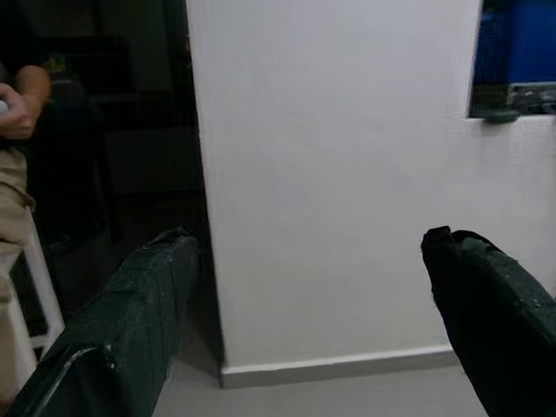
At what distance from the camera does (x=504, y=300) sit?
0.07 metres

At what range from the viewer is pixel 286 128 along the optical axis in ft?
2.89

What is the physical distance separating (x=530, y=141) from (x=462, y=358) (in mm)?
1095

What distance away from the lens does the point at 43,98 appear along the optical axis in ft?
2.78

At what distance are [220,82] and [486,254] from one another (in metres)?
0.83

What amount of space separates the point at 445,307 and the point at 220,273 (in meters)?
0.93

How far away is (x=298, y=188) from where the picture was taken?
929 mm

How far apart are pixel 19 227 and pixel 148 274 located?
80.3 cm

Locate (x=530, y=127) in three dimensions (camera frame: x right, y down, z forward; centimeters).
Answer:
(66.8, -21.0, 94.1)

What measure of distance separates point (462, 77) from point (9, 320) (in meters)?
1.13

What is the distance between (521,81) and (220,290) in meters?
0.97

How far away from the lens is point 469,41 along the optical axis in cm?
86.2

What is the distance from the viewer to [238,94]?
2.774 ft

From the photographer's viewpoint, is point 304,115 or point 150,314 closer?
point 150,314

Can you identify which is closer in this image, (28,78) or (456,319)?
(456,319)

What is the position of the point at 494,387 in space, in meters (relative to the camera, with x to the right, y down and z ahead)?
(0.044, 0.037, 0.072)

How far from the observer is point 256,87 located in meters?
0.84

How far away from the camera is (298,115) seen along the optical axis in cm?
87.3

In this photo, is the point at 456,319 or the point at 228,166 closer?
the point at 456,319

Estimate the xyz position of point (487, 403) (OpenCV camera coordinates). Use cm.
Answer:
(4.4, 4.2, 7.6)

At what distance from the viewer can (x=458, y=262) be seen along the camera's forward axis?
0.08 meters
